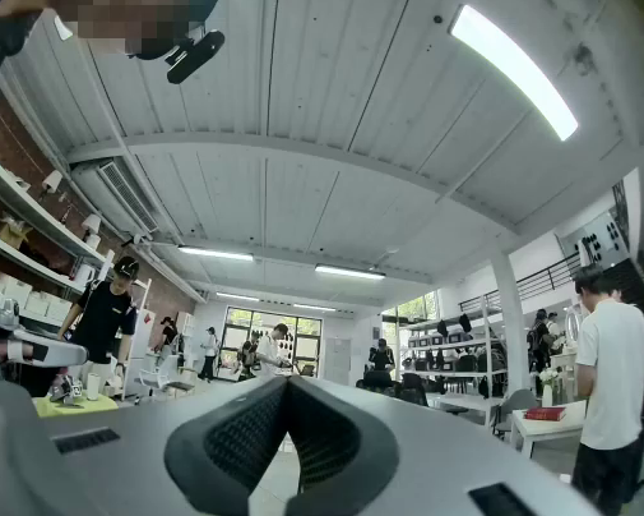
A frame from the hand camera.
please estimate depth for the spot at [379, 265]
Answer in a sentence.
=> The depth is 372 centimetres.
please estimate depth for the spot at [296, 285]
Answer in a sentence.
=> The depth is 487 centimetres.
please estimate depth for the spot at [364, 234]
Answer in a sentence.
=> The depth is 289 centimetres.
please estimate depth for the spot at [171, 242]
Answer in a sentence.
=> The depth is 283 centimetres.
